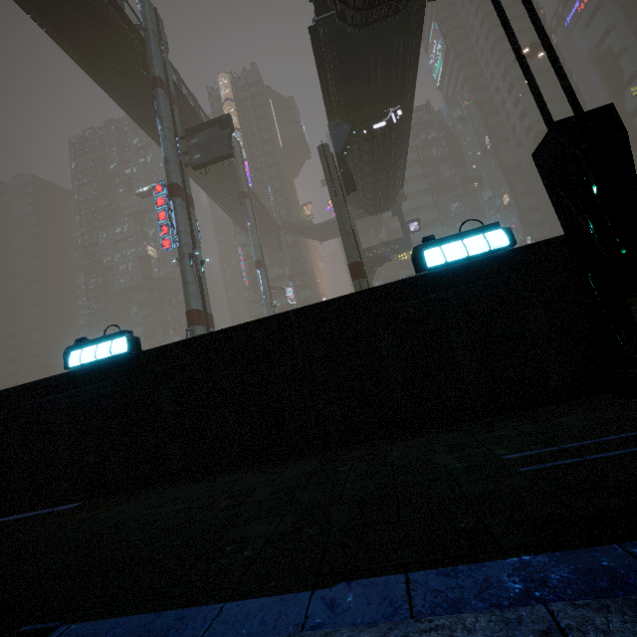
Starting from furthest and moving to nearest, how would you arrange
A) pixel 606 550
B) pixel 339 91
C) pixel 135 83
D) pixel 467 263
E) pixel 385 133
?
1. pixel 135 83
2. pixel 385 133
3. pixel 339 91
4. pixel 467 263
5. pixel 606 550

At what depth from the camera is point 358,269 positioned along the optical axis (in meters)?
18.1

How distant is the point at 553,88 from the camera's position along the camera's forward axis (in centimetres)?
5428

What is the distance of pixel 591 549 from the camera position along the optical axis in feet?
4.11

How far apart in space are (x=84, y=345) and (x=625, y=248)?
752cm

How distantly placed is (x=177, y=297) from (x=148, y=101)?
4500 cm

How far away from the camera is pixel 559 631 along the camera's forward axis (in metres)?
0.93

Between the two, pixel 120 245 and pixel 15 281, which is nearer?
pixel 120 245

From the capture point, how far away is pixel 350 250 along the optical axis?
60.3 ft

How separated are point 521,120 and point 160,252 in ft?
241

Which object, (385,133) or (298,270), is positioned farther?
(298,270)

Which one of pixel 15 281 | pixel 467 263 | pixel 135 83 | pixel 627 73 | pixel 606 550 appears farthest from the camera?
pixel 15 281

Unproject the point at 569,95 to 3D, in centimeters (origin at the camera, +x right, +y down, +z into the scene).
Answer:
(289, -257, 366)

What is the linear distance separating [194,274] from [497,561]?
71.6 ft

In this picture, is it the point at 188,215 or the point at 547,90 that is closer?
the point at 188,215

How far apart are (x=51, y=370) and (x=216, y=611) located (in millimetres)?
96410

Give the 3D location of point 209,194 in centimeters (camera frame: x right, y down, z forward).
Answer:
(-1495, -1700, 4369)

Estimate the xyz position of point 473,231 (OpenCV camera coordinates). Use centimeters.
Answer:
(212, -119, 436)

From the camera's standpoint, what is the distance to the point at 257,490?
3.16m

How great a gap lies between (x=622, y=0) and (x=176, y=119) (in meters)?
96.3

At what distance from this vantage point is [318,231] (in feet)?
181

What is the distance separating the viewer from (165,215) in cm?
2194

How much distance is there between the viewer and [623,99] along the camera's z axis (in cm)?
6656
